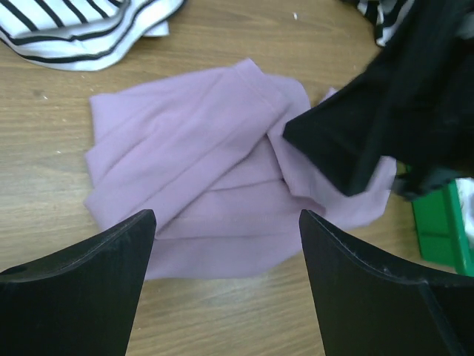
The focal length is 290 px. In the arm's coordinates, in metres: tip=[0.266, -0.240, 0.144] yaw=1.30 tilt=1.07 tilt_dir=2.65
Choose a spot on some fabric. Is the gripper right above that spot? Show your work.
Fabric: pixel (191, 148)
Where the gripper would land: (189, 221)
Offset right in the image ≈ 0.004 m
Offset up in the image ≈ 0.064 m
Image right, in the arm's axes = (cos(yaw), sin(yaw)) = (cos(1.30), sin(1.30)) = (0.267, 0.964)
Image up, in the arm's axes = (-sin(yaw), cos(yaw)) = (-0.964, 0.267)
Move = offset right × image right + offset up × image up = 0.004 × (0.267, 0.964) + 0.064 × (-0.964, 0.267) = (-0.061, 0.021) m
Goal = tip + move = (0.266, -0.240) + (-0.061, 0.021) = (0.205, -0.219) m
Distance to move = √((-0.061)² + 0.021²) = 0.065 m
Lined up (within 0.02 m)? 0.065 ≥ 0.02, so no
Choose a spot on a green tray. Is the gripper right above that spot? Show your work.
Green tray: pixel (443, 241)
Where the gripper would land: (189, 221)
Offset right in the image ≈ 0.291 m
Offset up in the image ≈ -0.023 m
Image right, in the arm's axes = (cos(yaw), sin(yaw)) = (cos(1.30), sin(1.30)) = (0.267, 0.964)
Image up, in the arm's axes = (-sin(yaw), cos(yaw)) = (-0.964, 0.267)
Move = offset right × image right + offset up × image up = 0.291 × (0.267, 0.964) + (-0.023) × (-0.964, 0.267) = (0.100, 0.274) m
Goal = tip + move = (0.266, -0.240) + (0.100, 0.274) = (0.366, 0.034) m
Distance to move = √(0.100² + 0.274²) = 0.292 m
Lined up (within 0.02 m)? 0.292 ≥ 0.02, so no
